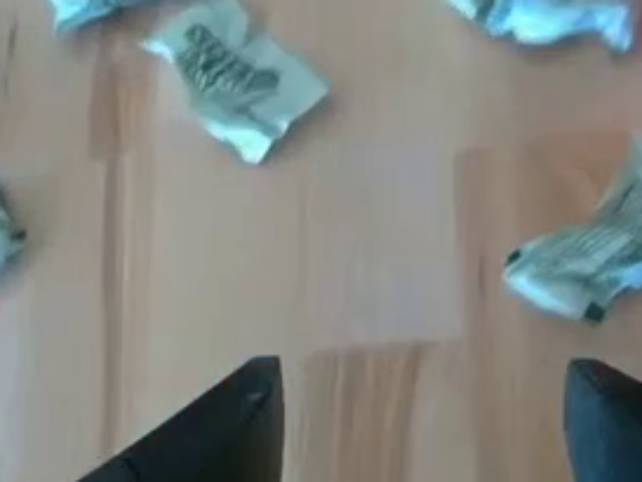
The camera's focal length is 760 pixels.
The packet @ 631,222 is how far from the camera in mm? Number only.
167
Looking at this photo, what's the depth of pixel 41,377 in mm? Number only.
219
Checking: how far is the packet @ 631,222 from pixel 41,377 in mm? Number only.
163
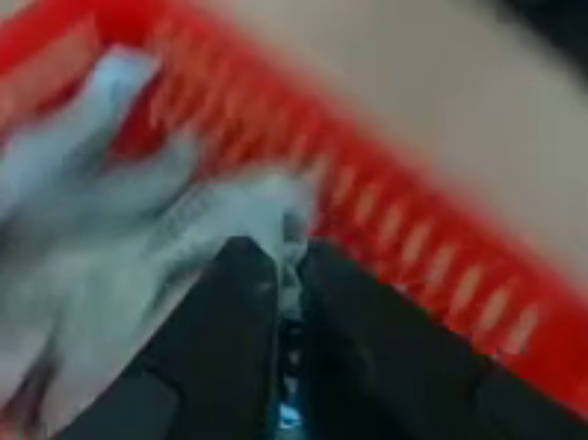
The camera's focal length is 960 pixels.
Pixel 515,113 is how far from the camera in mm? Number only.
279
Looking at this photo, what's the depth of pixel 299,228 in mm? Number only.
217
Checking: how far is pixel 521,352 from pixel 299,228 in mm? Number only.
53
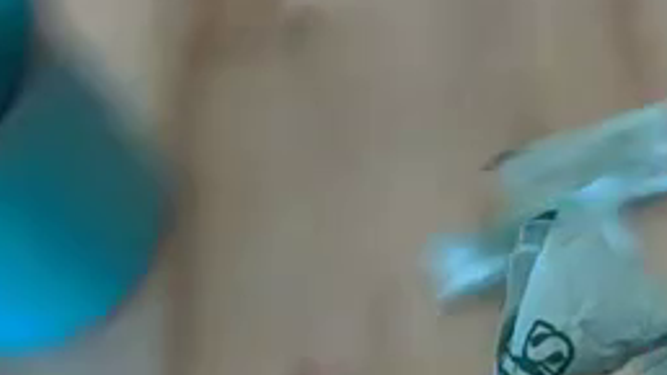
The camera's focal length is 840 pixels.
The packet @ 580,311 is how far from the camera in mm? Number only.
106
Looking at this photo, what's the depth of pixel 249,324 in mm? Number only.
275
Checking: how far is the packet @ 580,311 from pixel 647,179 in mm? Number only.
169
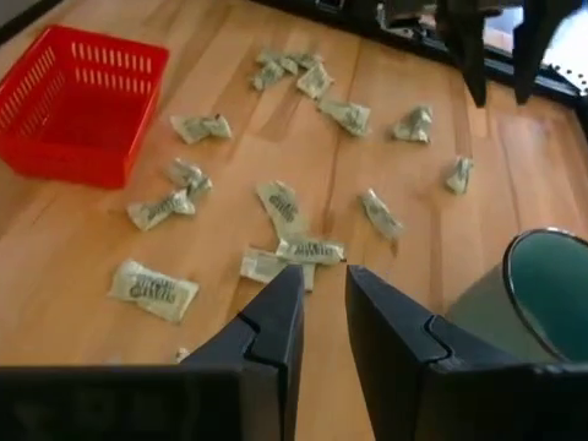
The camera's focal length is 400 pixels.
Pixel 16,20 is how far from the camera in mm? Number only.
445
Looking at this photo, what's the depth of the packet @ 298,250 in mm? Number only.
338
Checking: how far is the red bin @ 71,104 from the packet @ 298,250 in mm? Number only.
265
